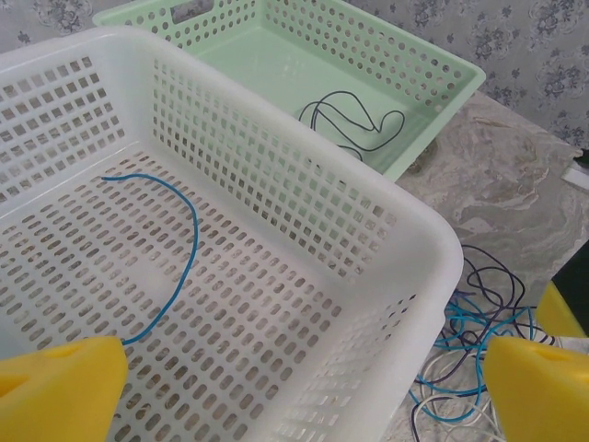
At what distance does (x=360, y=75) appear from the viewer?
0.478m

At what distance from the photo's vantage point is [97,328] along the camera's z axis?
0.260m

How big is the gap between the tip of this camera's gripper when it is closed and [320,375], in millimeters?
166

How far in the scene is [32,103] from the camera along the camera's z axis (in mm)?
285

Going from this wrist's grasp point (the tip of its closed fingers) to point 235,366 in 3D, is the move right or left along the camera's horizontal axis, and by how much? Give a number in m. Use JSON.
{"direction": "left", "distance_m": 0.047}

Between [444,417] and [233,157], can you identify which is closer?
[444,417]

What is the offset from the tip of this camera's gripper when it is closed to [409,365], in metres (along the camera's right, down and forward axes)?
(0.052, 0.034, 0.080)

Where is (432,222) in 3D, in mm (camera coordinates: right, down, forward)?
(83, 1, 226)

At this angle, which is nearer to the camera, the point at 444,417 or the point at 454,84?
the point at 444,417

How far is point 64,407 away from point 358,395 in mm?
129

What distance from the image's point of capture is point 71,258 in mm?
292

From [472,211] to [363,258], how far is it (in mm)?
175

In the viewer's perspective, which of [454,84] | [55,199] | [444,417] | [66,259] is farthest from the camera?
[454,84]

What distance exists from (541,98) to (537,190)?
0.206 m

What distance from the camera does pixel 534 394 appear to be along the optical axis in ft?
0.246

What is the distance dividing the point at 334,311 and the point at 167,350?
129mm

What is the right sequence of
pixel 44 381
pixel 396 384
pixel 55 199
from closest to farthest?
1. pixel 44 381
2. pixel 396 384
3. pixel 55 199

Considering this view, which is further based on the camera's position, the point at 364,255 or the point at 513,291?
the point at 513,291

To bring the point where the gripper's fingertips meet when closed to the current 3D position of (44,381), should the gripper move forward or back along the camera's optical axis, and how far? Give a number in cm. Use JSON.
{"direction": "back", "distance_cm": 2.6}

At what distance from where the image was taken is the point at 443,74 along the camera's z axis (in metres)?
0.413

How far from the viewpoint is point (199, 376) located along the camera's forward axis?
0.819ft

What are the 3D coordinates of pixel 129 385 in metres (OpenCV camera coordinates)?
(-0.114, 0.110, 0.241)

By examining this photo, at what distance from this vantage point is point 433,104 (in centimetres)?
44.0

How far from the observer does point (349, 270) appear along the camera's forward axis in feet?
0.940

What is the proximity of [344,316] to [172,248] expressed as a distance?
0.153m

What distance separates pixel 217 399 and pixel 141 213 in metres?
0.171

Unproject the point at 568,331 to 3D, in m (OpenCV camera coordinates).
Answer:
(0.157, 0.064, 0.208)
